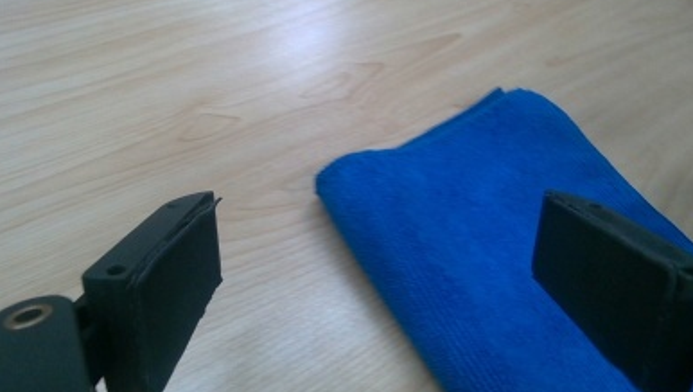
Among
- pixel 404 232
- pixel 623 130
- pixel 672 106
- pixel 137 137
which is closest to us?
pixel 404 232

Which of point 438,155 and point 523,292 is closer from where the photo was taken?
point 523,292

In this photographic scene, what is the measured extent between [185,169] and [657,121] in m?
0.29

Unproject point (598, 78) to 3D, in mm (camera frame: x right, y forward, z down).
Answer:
(174, 271, -81)

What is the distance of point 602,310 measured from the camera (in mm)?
78

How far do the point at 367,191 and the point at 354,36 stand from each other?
13.7cm

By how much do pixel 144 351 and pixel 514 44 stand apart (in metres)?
0.29

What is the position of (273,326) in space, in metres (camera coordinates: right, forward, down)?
(-0.028, 0.150, 0.050)

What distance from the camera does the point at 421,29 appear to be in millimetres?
271

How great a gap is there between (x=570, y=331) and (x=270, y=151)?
0.507 ft

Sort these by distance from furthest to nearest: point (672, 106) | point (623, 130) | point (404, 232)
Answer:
1. point (672, 106)
2. point (623, 130)
3. point (404, 232)

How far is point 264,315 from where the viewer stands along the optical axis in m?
0.15

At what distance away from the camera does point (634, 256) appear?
0.07m

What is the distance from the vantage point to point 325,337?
0.15 m

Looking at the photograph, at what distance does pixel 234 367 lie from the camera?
0.14 metres

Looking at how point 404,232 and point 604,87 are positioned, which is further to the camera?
point 604,87

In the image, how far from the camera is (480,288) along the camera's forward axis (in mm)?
166

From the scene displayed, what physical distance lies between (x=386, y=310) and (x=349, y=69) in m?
0.15

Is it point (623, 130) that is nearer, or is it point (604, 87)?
point (623, 130)

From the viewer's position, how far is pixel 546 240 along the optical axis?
3.66 inches

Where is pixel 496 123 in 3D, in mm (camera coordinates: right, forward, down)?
(83, 219, -41)

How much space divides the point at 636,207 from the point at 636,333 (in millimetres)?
160

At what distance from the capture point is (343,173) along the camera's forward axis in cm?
16.7
